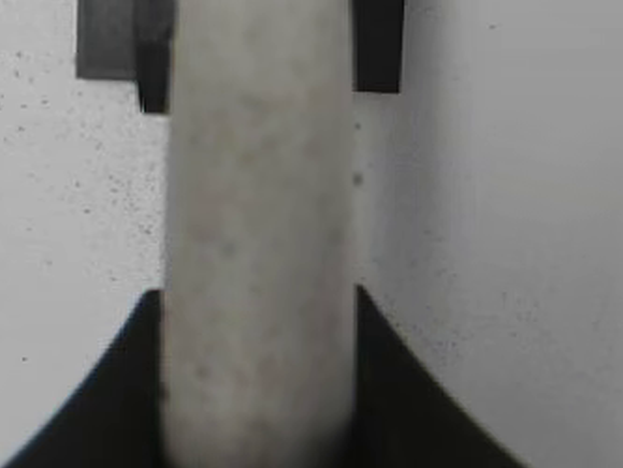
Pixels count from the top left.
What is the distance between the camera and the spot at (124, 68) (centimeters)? 21.9 centimeters
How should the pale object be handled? Grip it gently by its sides
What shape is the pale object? Long, straight and bar-like
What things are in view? A blurry, pale, speckled bar-like object close to the camera, dark gripper parts and a light speckled surface.
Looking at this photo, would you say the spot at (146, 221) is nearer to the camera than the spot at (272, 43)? no
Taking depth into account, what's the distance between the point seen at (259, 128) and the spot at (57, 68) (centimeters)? 15.3 centimeters
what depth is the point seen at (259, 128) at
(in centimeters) 8.3 centimeters
